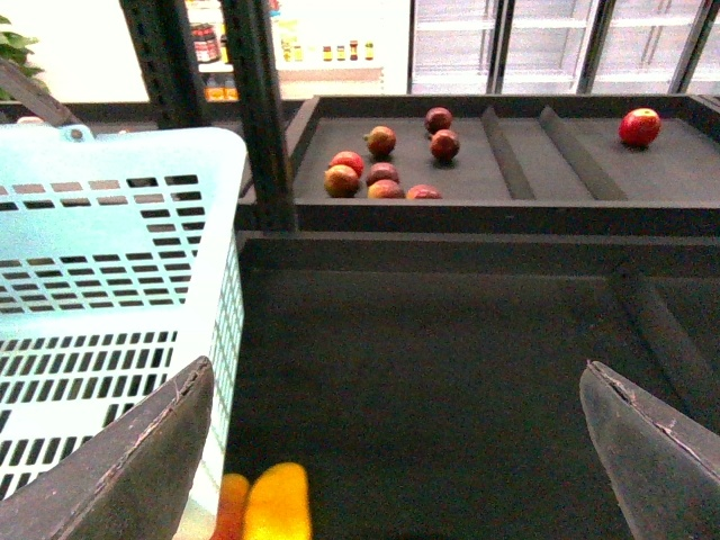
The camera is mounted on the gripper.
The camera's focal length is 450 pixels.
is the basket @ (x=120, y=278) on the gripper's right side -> nope
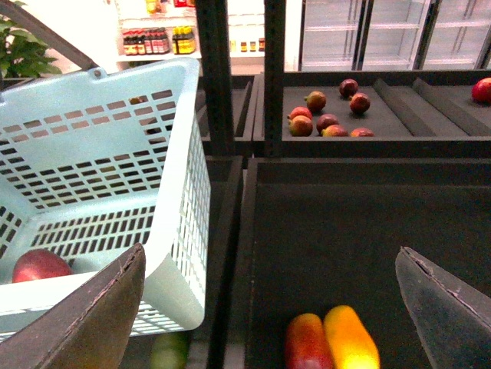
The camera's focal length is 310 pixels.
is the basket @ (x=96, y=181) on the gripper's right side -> nope
